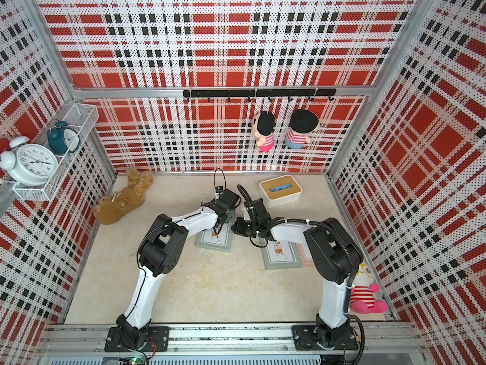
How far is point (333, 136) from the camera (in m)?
1.112
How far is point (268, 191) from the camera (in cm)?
108.8
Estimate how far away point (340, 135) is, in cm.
110.1
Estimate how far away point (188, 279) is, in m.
0.882
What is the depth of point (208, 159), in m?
1.245
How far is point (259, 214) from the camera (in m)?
0.806
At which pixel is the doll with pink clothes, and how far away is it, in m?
(263, 129), 0.951 m
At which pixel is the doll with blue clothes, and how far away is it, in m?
(297, 134), 0.990 m
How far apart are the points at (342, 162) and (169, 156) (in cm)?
89.2
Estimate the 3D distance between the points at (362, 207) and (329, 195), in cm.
15.5
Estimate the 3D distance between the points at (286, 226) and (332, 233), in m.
0.121
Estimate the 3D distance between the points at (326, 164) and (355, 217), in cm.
31.4
